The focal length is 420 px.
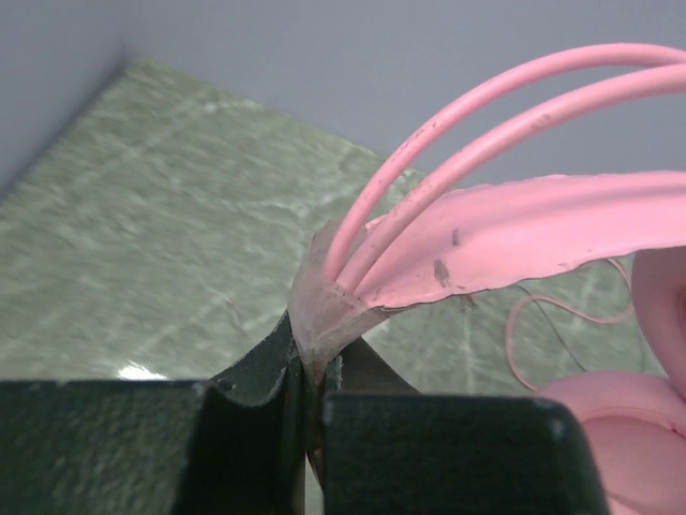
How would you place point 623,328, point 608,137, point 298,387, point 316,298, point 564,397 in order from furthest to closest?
1. point 623,328
2. point 608,137
3. point 564,397
4. point 316,298
5. point 298,387

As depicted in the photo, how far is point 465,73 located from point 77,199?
0.50 m

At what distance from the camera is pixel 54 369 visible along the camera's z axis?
41.9 cm

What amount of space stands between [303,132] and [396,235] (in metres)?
0.58

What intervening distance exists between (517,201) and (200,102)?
1.997 ft

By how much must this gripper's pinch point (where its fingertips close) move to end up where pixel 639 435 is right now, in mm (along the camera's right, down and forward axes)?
(141, 62, 39)

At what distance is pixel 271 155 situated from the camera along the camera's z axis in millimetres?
602

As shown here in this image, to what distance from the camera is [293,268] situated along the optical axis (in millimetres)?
529

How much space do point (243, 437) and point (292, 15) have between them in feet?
1.87

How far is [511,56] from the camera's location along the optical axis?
1.554ft

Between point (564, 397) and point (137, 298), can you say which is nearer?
point (564, 397)

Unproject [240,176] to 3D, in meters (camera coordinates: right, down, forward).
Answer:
(-0.138, -0.114, 0.573)

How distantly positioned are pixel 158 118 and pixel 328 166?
0.816ft

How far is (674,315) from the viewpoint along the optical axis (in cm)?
17.5

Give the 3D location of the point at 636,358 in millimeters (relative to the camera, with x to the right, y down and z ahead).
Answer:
(416, 139, 585)

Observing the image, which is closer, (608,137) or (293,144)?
(608,137)

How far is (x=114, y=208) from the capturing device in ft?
1.68

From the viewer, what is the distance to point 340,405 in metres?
0.03

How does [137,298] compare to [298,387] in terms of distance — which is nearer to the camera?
[298,387]

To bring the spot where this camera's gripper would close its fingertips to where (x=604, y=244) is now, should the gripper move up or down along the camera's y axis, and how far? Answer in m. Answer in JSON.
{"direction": "up", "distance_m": 0.021}

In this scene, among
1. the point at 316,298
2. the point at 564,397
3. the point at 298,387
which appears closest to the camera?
the point at 298,387

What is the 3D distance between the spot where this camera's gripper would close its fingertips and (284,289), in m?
0.37

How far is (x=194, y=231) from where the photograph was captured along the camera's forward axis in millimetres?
521

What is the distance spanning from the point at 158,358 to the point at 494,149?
1.455ft

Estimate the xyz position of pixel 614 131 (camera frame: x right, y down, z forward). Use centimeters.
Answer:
(33.6, -15.8, 51.0)

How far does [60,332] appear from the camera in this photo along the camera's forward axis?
0.43m

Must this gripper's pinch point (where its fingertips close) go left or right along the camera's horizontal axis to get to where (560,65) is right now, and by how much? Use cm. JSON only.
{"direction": "right", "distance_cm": 5.7}
